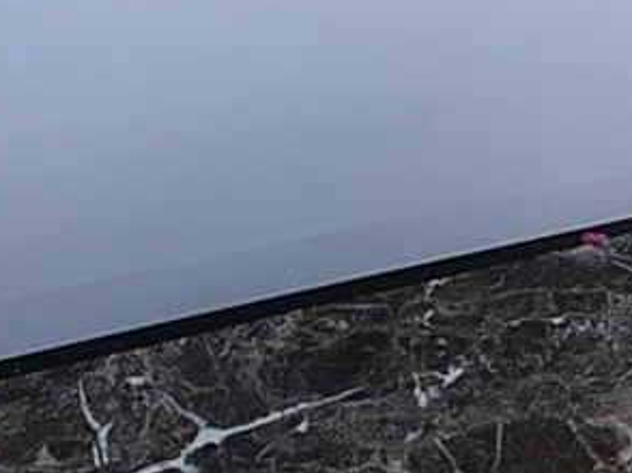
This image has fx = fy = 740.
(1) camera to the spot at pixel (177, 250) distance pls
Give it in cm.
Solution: 50.1cm
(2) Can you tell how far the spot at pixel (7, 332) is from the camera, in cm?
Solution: 49.5cm
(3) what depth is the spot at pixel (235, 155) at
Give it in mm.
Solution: 470mm
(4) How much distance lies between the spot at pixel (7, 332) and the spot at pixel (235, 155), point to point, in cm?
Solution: 20.7cm
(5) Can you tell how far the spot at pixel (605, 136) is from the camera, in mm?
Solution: 556mm
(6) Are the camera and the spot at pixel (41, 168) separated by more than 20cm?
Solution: yes
